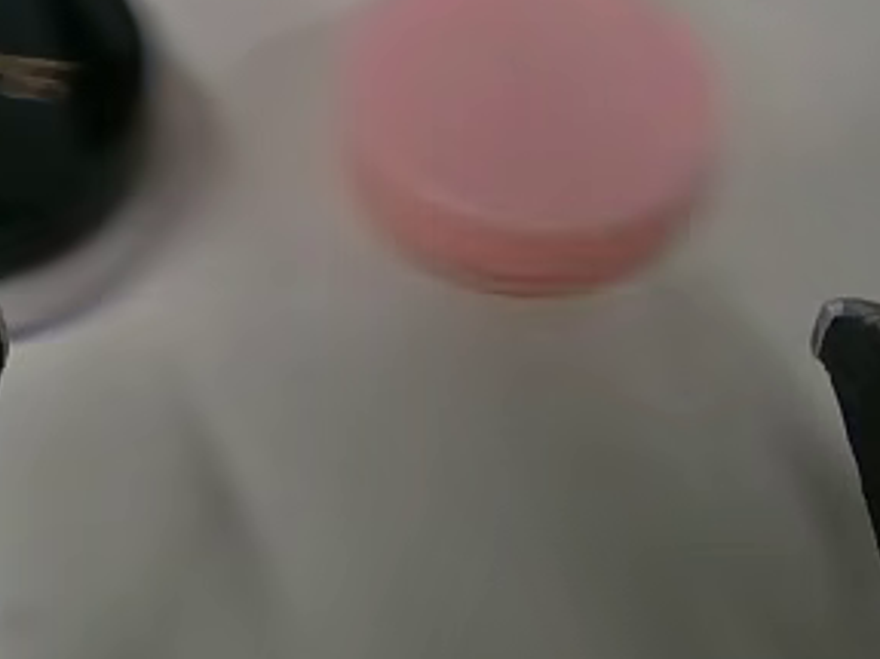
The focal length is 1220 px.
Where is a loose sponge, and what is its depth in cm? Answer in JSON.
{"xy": [525, 118], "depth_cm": 15.8}
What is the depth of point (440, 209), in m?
0.15
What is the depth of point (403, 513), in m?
0.14
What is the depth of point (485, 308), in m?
0.15
